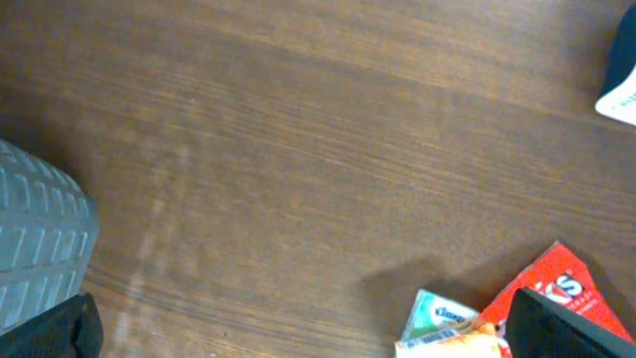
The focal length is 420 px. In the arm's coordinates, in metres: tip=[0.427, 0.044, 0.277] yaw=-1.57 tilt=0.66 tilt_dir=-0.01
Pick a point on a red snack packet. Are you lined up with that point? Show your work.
Red snack packet: at (556, 275)
Going straight down, the gripper lands at: (303, 268)
Offset right in the picture ≈ 0.225 m
Offset up in the picture ≈ -0.004 m
Picture right, in the arm's axes = (cos(yaw), sin(yaw)) = (cos(-1.57), sin(-1.57)) = (0.001, -1.000)
Picture up, in the arm's axes = (-sin(yaw), cos(yaw)) = (1.000, 0.001)
Move = offset right · picture right + offset up · picture up = 0.225 · (0.001, -1.000) + (-0.004) · (1.000, 0.001) = (-0.004, -0.225) m
Target = tip + move = (0.427, 0.044) + (-0.004, -0.225) = (0.423, -0.181) m
Distance to move = √((-0.004)² + (-0.225)²) = 0.225 m
Lined up (within 0.02 m)? 0.225 ≥ 0.02, so no
